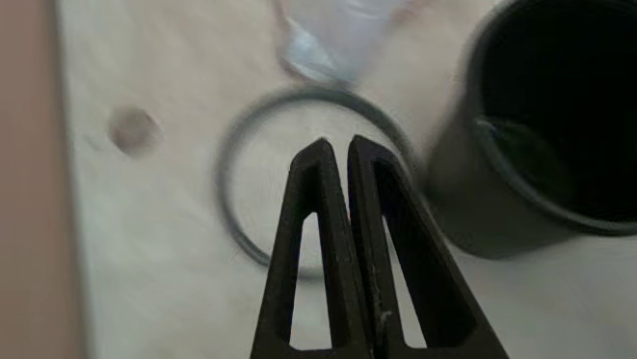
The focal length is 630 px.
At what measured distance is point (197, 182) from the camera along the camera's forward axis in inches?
29.70

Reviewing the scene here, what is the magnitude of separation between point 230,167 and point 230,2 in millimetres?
234

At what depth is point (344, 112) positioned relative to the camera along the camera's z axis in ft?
2.664

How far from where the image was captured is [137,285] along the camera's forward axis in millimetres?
702

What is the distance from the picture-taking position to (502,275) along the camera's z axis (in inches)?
30.66

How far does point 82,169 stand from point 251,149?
204 mm

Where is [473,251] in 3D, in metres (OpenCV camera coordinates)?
(0.183, 0.085, 0.750)

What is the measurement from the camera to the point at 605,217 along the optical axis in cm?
65.6

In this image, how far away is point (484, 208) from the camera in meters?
0.598

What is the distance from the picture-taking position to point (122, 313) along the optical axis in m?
0.689

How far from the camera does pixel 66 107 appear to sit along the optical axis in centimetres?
74.9

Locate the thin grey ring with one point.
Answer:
(290, 111)

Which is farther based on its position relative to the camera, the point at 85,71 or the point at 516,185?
the point at 85,71

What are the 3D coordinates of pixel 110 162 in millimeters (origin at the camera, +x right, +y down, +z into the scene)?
(-251, -21, 744)

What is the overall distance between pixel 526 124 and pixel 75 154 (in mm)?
559

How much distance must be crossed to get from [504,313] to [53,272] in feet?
1.731

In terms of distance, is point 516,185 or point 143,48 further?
point 143,48
